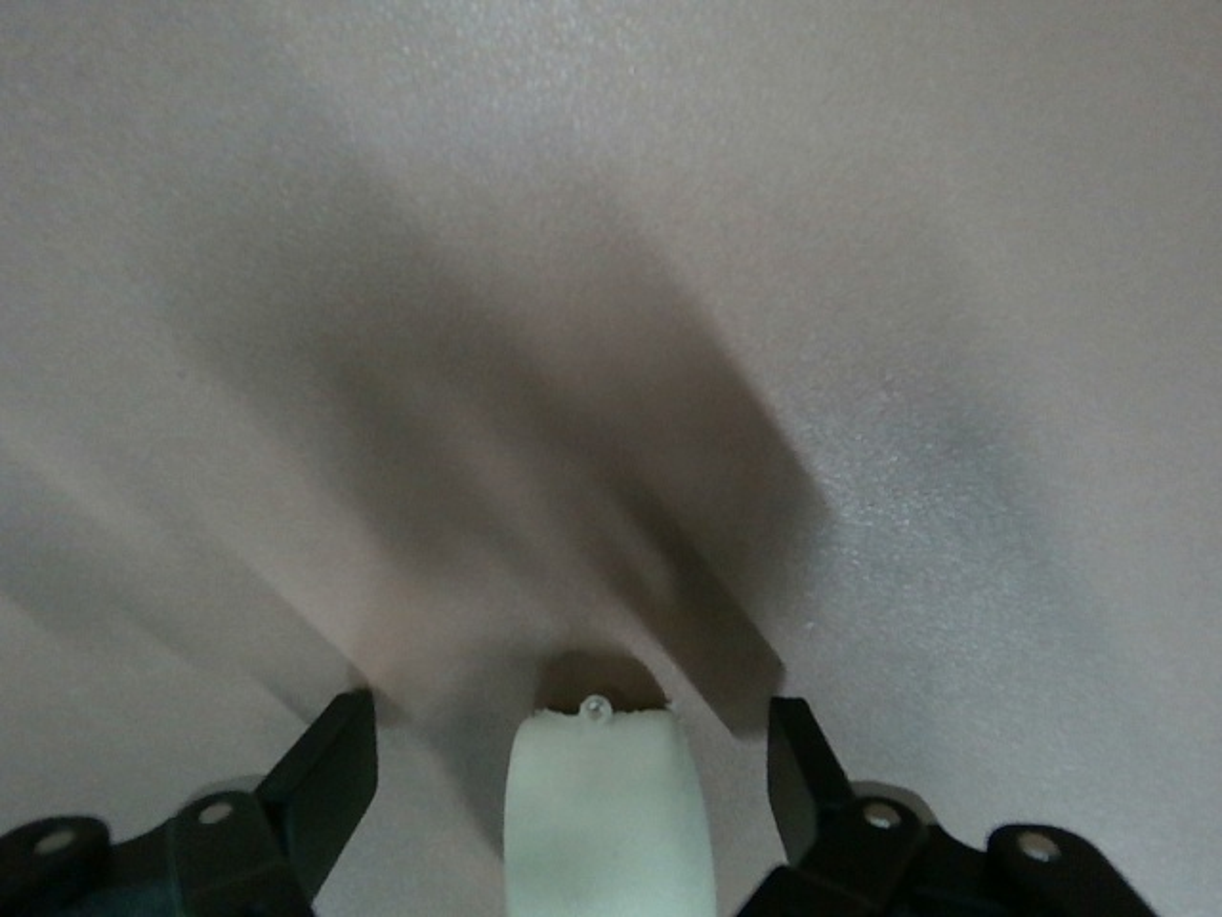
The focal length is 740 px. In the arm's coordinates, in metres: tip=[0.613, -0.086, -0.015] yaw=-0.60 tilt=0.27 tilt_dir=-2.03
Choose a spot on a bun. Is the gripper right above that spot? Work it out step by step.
Bun: pixel (596, 812)
Spot straight below the gripper: (570, 746)
Error right in the image ≈ 0.006 m
Error up in the image ≈ 0.013 m (measured in the arm's xy plane; from this camera angle, the point appears below the landing spot)
Image right, in the arm's axes = (cos(yaw), sin(yaw)) = (cos(-0.60), sin(-0.60)) = (0.825, -0.565)
Image up, in the arm's axes = (-sin(yaw), cos(yaw)) = (0.565, 0.825)
Move = error right · image right + error up · image up = 0.006 · (0.825, -0.565) + 0.013 · (0.565, 0.825) = (0.012, 0.007) m
Target = tip + move = (0.613, -0.086) + (0.012, 0.007) = (0.625, -0.079) m
Distance to move = √(0.012² + 0.007²) = 0.014 m
Lined up (within 0.02 m)? 0.014 < 0.02, so yes
